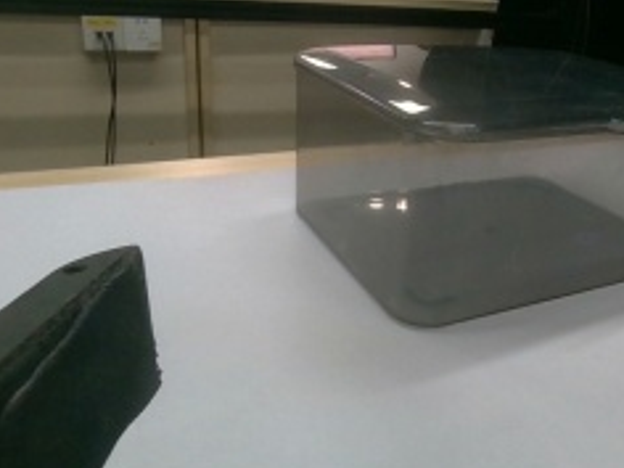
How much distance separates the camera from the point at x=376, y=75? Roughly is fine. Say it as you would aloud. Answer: thirty centimetres
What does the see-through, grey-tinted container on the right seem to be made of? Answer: Tinted clear plastic
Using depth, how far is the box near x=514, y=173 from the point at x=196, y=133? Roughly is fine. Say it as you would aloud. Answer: one hundred forty centimetres
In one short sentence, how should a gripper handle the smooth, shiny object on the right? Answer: Grip it gently but securely by its sides so that it doesn't slip, crack or get scratched.
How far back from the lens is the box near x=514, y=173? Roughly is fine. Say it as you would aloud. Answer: twenty-five centimetres
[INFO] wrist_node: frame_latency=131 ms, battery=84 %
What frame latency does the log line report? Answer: 131 ms
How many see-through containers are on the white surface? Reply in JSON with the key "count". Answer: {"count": 1}
